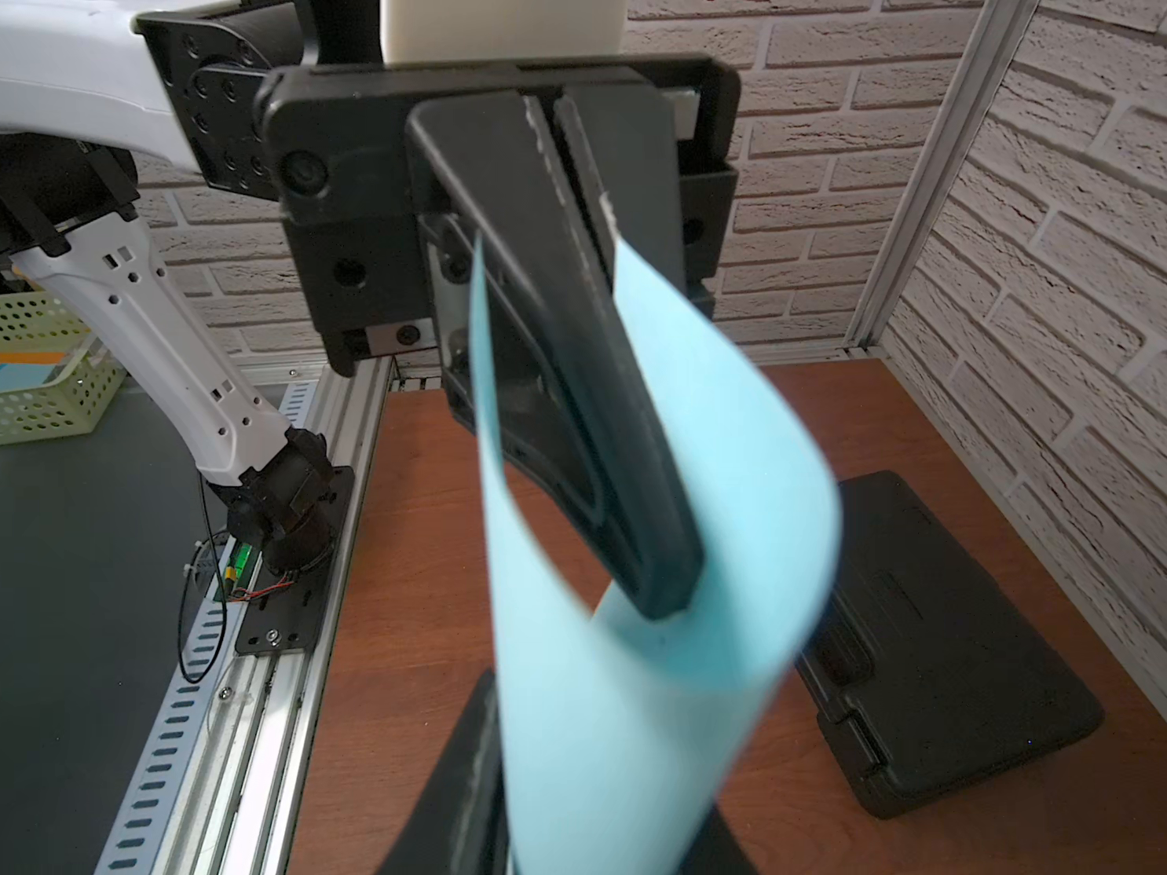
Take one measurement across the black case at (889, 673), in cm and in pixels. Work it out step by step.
True size ~ 19.3 cm
Edge pixels: (822, 731), (995, 582)
Apparent size = sqrt((995 - 822)**2 + (731 - 582)**2) = 228 px
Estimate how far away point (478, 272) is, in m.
0.088
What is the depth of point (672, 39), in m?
0.564
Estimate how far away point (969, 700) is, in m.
0.387
